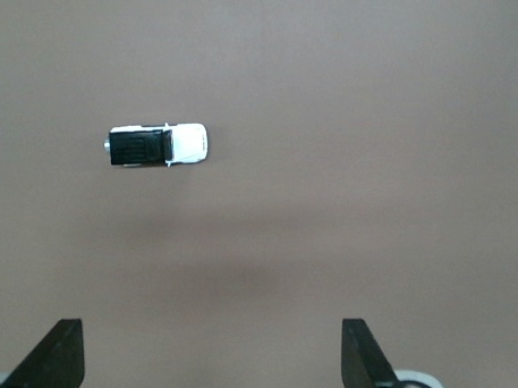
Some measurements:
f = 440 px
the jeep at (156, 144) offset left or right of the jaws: 9.9 centimeters left
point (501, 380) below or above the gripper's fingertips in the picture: below
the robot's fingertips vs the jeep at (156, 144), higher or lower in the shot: lower
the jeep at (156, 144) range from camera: 56.6 centimeters
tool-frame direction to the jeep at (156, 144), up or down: up
